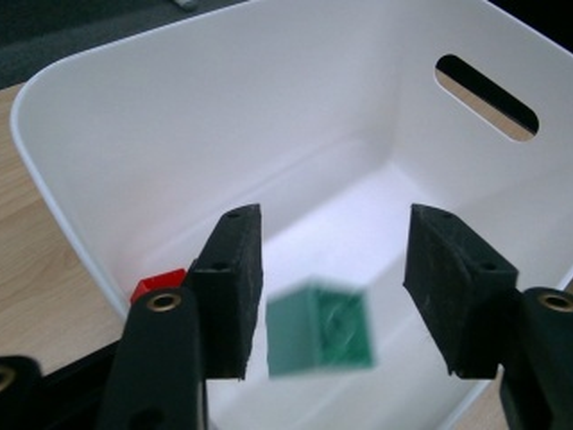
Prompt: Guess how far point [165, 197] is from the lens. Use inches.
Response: approx. 9.7 in

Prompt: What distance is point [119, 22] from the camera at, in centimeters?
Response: approx. 144.1 cm

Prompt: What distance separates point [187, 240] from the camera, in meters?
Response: approx. 0.271 m

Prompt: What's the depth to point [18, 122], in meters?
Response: approx. 0.129 m

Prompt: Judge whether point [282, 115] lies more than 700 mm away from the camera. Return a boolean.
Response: false

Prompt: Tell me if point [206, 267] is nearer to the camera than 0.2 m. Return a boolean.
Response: true

